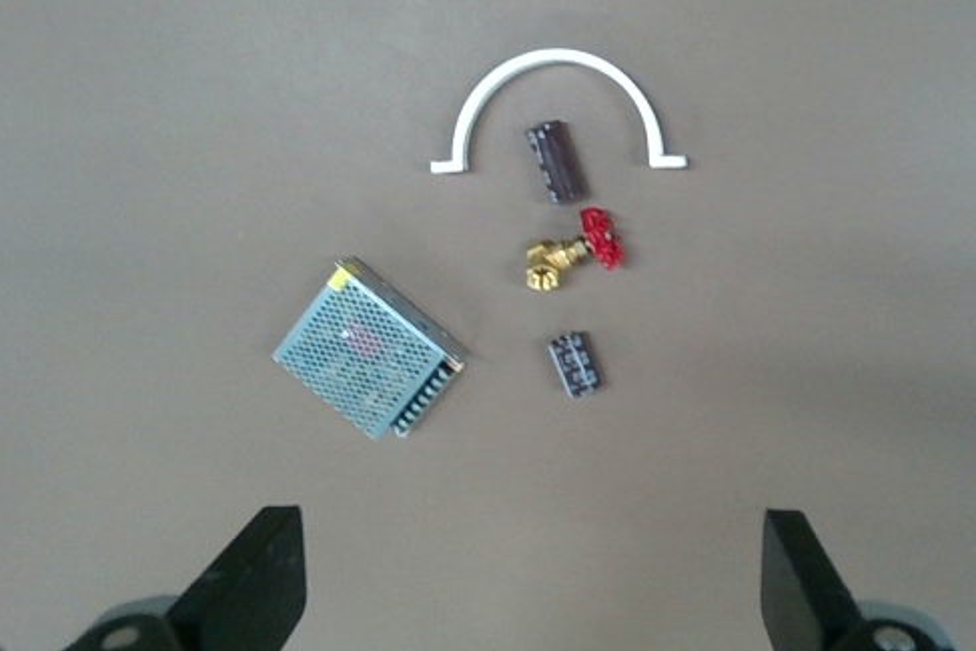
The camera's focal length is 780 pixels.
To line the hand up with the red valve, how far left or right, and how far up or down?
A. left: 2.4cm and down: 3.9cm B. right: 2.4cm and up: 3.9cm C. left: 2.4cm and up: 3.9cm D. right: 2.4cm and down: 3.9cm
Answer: B
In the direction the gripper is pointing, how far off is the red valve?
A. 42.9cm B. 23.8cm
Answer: A
